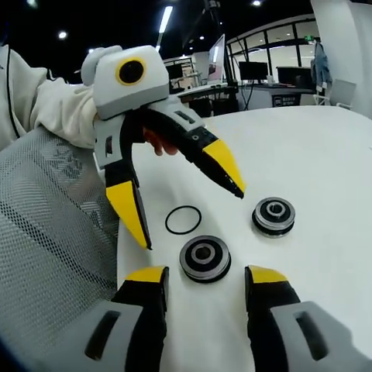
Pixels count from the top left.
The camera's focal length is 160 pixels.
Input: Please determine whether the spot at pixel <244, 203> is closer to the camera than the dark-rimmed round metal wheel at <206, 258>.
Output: no
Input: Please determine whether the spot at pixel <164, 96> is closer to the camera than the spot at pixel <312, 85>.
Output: yes
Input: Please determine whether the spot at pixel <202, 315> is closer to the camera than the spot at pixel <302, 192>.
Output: yes
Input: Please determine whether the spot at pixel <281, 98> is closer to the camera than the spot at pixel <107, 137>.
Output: no
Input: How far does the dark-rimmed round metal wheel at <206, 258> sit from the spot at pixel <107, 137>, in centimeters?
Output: 13.3cm
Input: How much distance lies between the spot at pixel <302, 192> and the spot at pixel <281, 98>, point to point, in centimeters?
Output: 212.2cm
